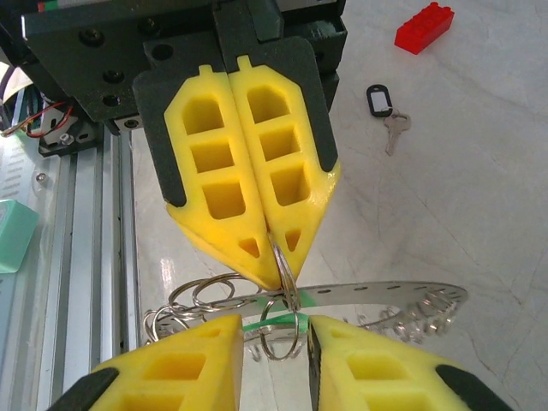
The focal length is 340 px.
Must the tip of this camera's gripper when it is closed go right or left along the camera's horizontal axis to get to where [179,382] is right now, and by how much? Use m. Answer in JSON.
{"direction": "left", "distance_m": 0.018}

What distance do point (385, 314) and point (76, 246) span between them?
276 mm

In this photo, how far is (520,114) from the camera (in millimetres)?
322

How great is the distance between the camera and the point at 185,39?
3.91 inches

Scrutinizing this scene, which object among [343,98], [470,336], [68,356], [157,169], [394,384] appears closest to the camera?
[394,384]

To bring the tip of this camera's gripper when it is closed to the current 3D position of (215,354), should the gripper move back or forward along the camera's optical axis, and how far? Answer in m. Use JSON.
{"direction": "back", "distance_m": 0.024}

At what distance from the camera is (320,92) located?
9.9cm

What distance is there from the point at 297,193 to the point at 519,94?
13.76 inches

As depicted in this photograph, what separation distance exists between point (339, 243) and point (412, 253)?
5.8cm

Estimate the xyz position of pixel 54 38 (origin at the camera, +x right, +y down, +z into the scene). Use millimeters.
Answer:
(-59, -46, 91)

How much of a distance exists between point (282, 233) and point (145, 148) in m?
0.307

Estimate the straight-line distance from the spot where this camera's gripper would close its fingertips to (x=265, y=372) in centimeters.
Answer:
16.8

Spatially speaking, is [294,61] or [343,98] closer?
[294,61]

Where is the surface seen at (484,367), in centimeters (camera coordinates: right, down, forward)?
(14.3, 10.8, 22.3)

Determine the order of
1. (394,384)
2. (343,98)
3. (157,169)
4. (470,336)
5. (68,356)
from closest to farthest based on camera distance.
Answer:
(394,384) → (157,169) → (470,336) → (68,356) → (343,98)

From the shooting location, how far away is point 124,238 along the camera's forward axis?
31.0 centimetres

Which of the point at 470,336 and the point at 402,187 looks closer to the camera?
the point at 470,336

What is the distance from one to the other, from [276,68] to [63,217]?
31.2cm

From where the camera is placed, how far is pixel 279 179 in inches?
3.83

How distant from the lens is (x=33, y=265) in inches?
11.99

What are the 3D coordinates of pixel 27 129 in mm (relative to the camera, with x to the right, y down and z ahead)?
(-276, -88, 380)

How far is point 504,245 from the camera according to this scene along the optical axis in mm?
262

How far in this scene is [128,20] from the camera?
0.305ft

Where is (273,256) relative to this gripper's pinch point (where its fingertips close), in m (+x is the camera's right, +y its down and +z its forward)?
(0.000, -0.021, 0.003)

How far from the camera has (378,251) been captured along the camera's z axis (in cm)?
27.2

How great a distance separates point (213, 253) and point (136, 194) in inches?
10.30
